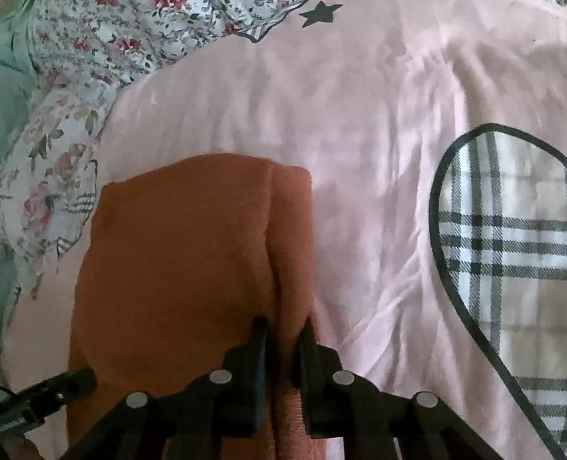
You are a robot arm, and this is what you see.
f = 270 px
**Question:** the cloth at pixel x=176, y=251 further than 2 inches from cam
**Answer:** yes

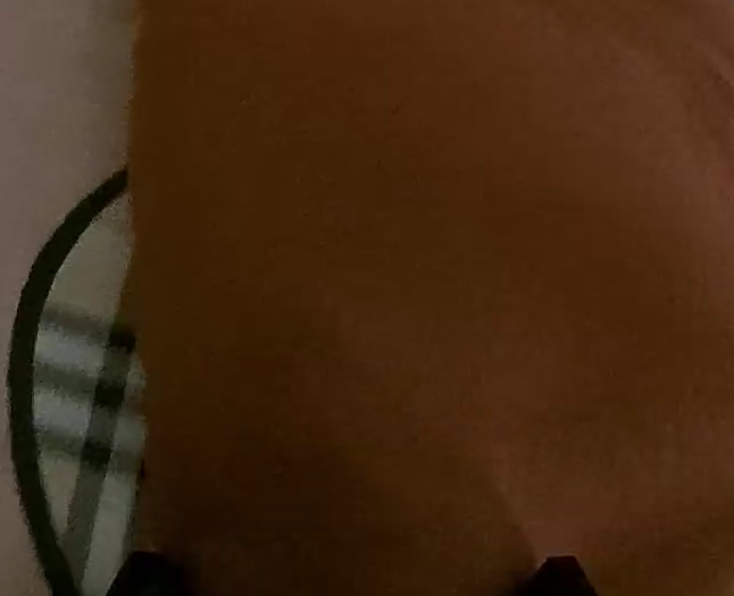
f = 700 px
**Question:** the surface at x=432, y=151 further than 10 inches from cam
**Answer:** no

